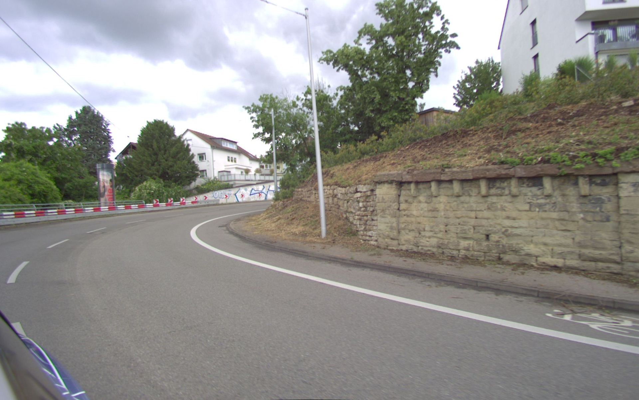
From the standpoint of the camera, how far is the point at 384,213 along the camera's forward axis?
9.85 m

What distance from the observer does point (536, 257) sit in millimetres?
7102

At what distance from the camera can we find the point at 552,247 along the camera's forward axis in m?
6.95

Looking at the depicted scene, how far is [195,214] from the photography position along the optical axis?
33.2m

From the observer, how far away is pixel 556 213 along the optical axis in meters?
6.96

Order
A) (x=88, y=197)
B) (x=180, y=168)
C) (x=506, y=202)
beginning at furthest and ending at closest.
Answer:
(x=88, y=197)
(x=180, y=168)
(x=506, y=202)

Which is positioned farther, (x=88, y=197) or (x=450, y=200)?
(x=88, y=197)

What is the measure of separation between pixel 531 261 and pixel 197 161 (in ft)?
180

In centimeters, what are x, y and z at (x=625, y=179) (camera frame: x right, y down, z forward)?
(583, -36, 623)

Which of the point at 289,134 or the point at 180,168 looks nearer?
the point at 289,134

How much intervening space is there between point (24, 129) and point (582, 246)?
200 feet

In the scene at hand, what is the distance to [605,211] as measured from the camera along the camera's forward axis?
21.2 ft

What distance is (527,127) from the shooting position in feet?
30.9

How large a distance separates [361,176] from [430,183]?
3.72 metres

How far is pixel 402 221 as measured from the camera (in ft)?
31.4

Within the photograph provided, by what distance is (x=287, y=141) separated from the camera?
29.8 meters

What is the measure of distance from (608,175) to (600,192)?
13.8 inches

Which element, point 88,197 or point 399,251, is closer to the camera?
point 399,251

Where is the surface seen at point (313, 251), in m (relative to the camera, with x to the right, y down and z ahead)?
(-0.03, 1.59, 10.35)

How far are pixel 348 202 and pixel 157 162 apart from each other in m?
41.7

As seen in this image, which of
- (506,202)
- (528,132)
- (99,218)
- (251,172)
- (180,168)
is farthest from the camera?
(251,172)

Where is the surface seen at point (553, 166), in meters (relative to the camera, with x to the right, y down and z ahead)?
(4.92, -0.64, 6.84)

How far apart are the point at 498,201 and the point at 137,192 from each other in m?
43.8
